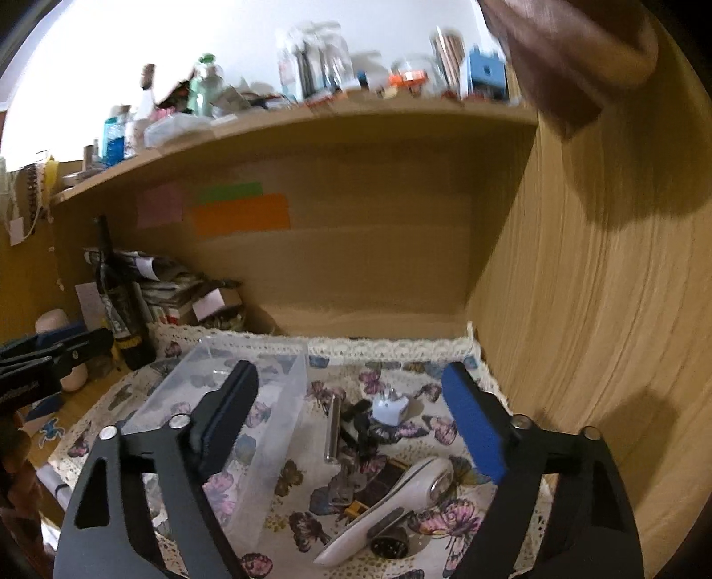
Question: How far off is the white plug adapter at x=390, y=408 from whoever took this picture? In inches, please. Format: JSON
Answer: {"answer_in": 11.9}

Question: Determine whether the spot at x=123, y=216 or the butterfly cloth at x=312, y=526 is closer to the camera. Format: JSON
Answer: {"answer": "butterfly cloth at x=312, y=526"}

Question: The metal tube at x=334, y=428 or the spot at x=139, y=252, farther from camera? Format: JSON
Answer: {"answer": "spot at x=139, y=252"}

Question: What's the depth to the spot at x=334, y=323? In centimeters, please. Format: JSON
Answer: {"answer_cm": 52.5}

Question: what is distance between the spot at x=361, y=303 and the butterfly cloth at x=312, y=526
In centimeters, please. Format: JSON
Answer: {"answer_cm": 38.1}

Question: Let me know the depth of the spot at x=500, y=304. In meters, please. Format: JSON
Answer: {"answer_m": 0.318}

